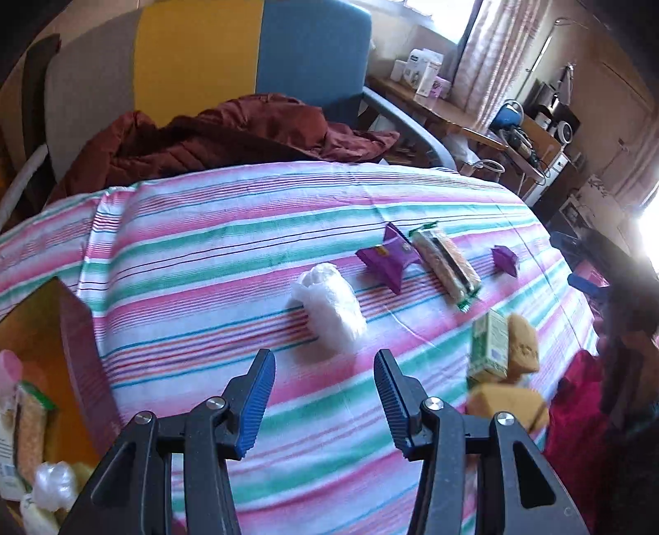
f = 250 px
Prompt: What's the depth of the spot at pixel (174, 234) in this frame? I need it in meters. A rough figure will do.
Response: 0.22 meters.

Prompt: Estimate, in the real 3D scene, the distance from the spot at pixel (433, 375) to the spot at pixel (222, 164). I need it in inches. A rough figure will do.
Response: Just about 16 inches.

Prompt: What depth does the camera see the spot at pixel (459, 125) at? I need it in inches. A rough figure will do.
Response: It's 27 inches away.

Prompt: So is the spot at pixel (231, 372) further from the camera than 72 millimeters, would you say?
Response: yes

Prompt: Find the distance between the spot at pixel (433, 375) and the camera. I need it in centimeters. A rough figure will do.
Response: It's roughly 21 centimeters from the lens.

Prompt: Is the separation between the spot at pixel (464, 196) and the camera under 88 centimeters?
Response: yes

